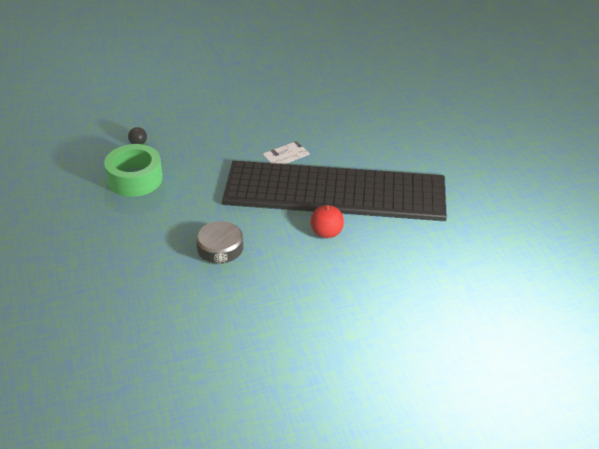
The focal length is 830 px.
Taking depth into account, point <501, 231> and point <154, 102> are 0.83 meters apart.
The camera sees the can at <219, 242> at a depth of 1.49 meters.
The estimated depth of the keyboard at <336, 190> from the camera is 1.64 meters.
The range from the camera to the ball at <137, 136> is 1.74 meters.
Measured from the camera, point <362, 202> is 1.61 meters away.
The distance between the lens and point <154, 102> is 1.89 meters.
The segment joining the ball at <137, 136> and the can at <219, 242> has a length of 0.38 meters.
